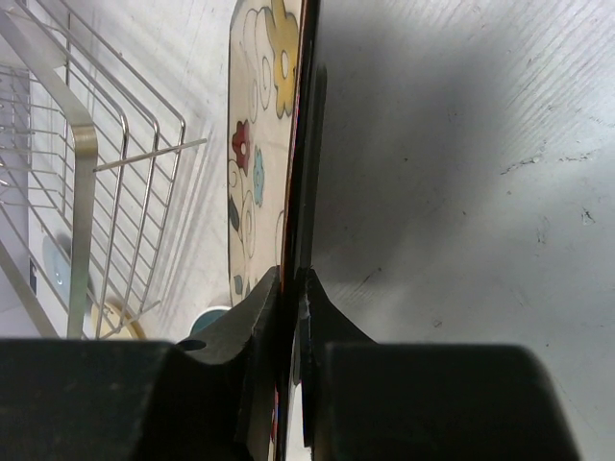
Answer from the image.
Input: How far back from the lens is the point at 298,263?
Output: 127 millimeters
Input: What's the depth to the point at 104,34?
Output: 378 millimeters
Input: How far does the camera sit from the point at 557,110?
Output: 163 millimeters
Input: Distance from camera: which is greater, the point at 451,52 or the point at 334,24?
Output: the point at 334,24
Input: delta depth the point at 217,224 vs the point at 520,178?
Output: 165 millimeters
